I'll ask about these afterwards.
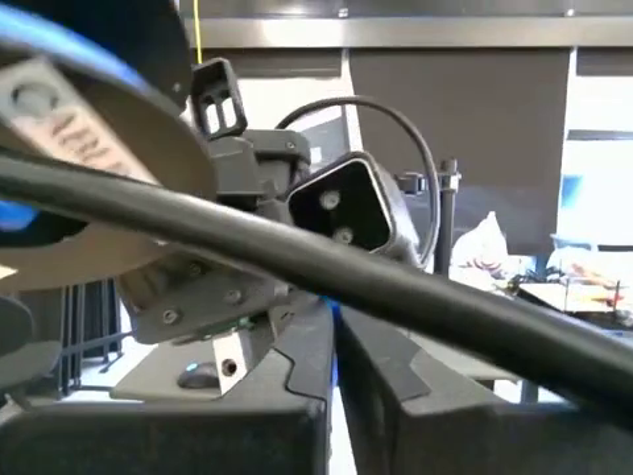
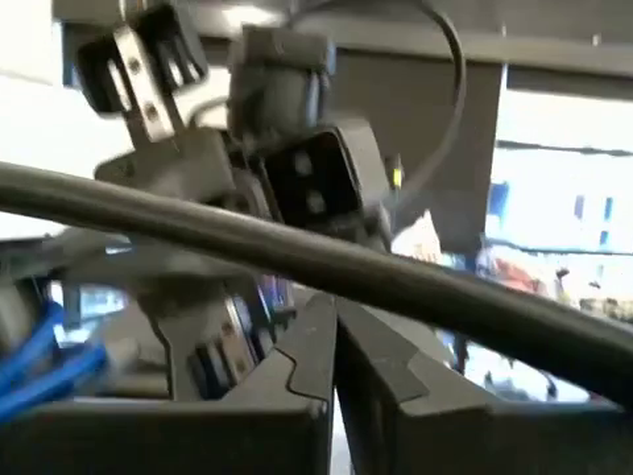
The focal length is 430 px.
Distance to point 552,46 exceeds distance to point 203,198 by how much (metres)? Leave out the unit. 3.01
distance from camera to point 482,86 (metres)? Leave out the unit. 3.20
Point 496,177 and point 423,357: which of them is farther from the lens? point 496,177
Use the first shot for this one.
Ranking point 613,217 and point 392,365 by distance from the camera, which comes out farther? point 613,217
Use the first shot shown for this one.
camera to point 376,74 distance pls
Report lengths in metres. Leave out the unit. 3.11
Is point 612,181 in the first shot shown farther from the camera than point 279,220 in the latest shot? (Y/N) Y
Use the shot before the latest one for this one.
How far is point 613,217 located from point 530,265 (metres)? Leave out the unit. 0.87
